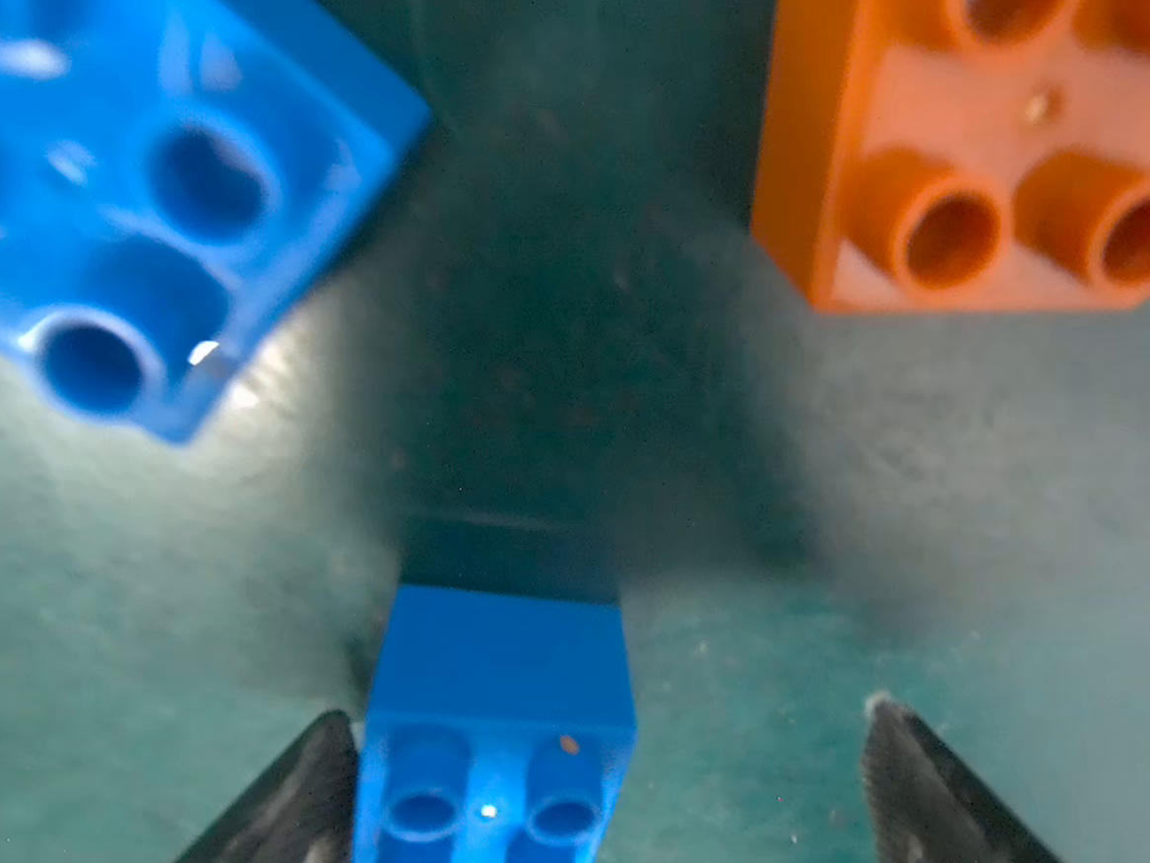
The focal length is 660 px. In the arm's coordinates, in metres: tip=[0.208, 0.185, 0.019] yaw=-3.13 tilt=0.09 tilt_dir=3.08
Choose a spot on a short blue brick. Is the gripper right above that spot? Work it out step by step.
Short blue brick: pixel (493, 756)
Where the gripper would land: (602, 753)
Offset right in the picture ≈ -0.015 m
Offset up in the picture ≈ 0.014 m
Picture right, in the arm's axes = (cos(yaw), sin(yaw)) = (cos(-3.13), sin(-3.13)) = (-1.000, -0.012)
Picture up, in the arm's axes = (-sin(yaw), cos(yaw)) = (0.012, -1.000)
Move = offset right × picture right + offset up × picture up = -0.015 × (-1.000, -0.012) + 0.014 × (0.012, -1.000) = (0.015, -0.014) m
Goal = tip + move = (0.208, 0.185) + (0.015, -0.014) = (0.223, 0.171) m
Length of the move = √(0.015² + (-0.014)²) = 0.021 m
Lined up (within 0.02 m)? 0.021 ≥ 0.02, so no
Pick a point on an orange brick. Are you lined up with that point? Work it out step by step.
Orange brick: pixel (1020, 71)
Where the gripper would land: (602, 753)
Offset right in the picture ≈ 0.030 m
Offset up in the picture ≈ 0.086 m
Picture right, in the arm's axes = (cos(yaw), sin(yaw)) = (cos(-3.13), sin(-3.13)) = (-1.000, -0.012)
Picture up, in the arm's axes = (-sin(yaw), cos(yaw)) = (0.012, -1.000)
Move = offset right × picture right + offset up × picture up = 0.030 × (-1.000, -0.012) + 0.086 × (0.012, -1.000) = (-0.029, -0.086) m
Goal = tip + move = (0.208, 0.185) + (-0.029, -0.086) = (0.179, 0.099) m
Length of the move = √((-0.029)² + (-0.086)²) = 0.091 m
Lined up (within 0.02 m)? 0.091 ≥ 0.02, so no
